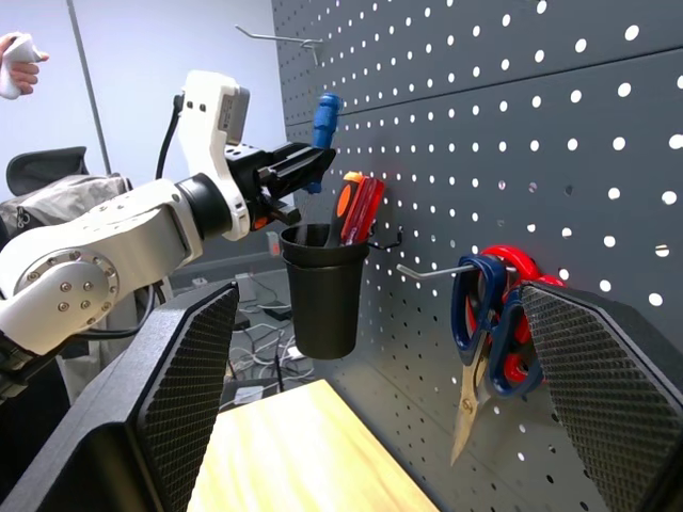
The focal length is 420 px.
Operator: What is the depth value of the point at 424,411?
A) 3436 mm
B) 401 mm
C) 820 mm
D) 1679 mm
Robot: B) 401 mm
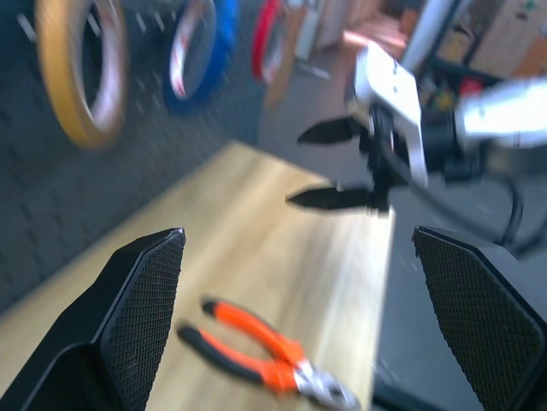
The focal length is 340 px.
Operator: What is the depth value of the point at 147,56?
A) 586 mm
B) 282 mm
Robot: B) 282 mm
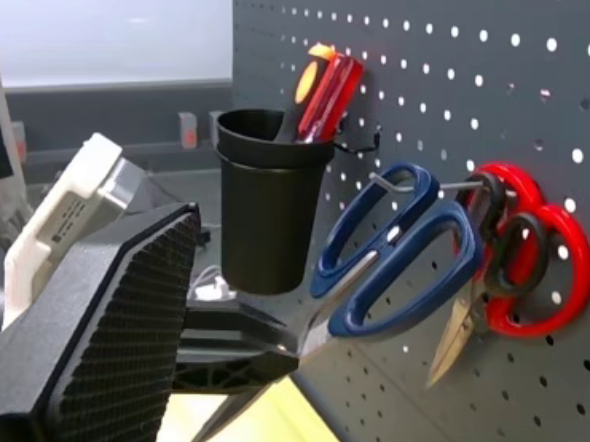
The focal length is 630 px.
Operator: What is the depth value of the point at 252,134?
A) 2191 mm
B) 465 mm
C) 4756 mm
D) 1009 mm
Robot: B) 465 mm
